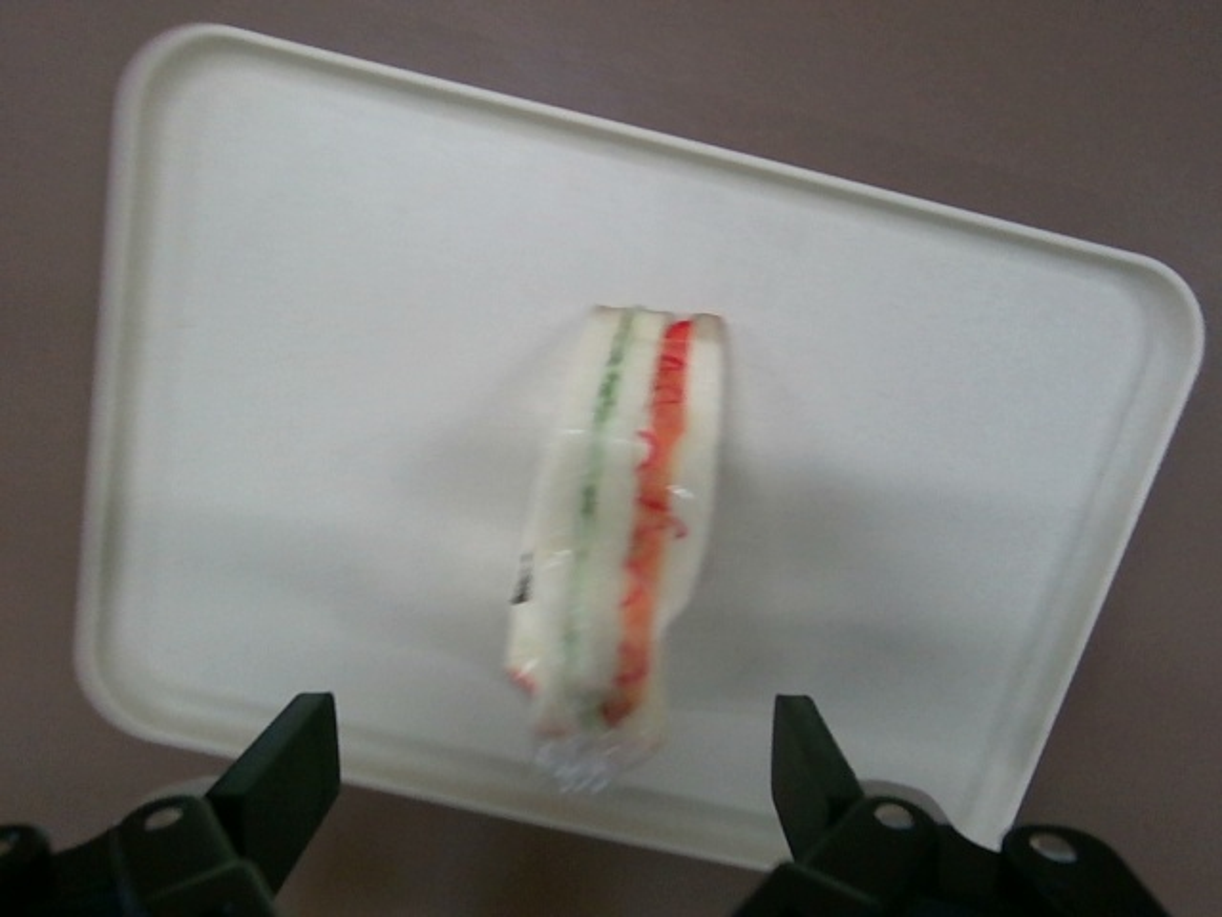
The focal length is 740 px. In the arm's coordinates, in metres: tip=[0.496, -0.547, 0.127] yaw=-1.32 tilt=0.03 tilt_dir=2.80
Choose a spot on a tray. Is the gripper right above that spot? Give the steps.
Tray: pixel (363, 253)
Where the gripper would land: (576, 618)
Gap right in the picture: about -0.080 m
Gap up in the picture: about 0.108 m
Picture right, in the arm's axes = (cos(yaw), sin(yaw)) = (cos(-1.32), sin(-1.32)) = (0.248, -0.969)
Picture up, in the arm's axes = (-sin(yaw), cos(yaw)) = (0.969, 0.248)
Move = gap right * picture right + gap up * picture up = -0.080 * (0.248, -0.969) + 0.108 * (0.969, 0.248) = (0.085, 0.104) m
New position = tip + move = (0.496, -0.547) + (0.085, 0.104) = (0.581, -0.443) m
Length of the move = sqrt(0.085^2 + 0.104^2) = 0.134 m
Lined up (within 0.02 m)? 0.134 >= 0.02, so no
